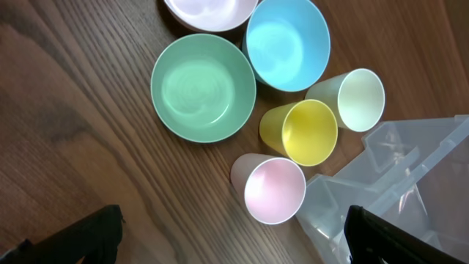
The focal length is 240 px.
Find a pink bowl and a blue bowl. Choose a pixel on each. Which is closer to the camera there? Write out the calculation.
Pink bowl: at (207, 15), depth ~ 30.1 cm
Blue bowl: at (287, 39), depth ~ 33.9 cm
Depths: 30.1 < 33.9
Closer to the camera: pink bowl
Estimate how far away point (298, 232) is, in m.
0.380
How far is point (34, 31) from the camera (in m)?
0.248
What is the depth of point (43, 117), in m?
0.257
